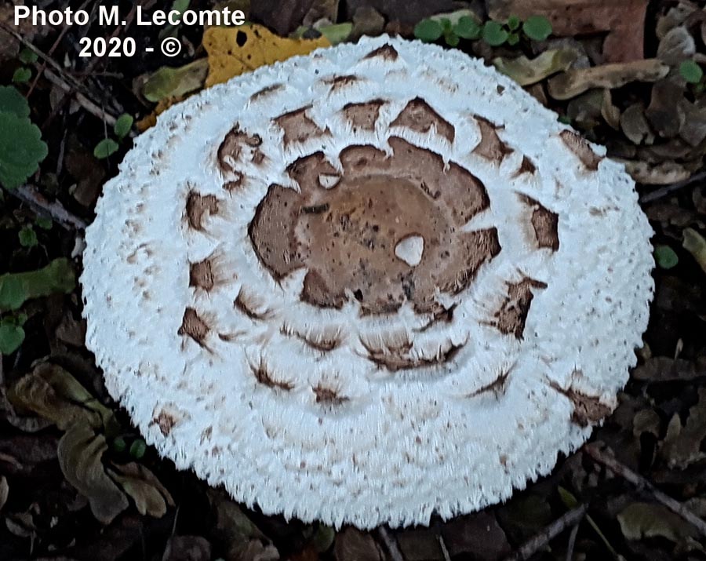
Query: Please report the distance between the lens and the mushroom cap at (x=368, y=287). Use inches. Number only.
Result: 8.8
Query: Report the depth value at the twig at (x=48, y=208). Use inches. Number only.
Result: 11.4
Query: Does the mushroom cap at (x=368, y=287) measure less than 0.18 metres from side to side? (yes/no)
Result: Yes.
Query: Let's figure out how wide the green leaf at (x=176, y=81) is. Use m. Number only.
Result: 0.008
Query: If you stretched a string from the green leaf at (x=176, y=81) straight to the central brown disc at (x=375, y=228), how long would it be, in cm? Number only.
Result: 9.7
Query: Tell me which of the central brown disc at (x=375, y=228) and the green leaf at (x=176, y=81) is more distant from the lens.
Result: green leaf
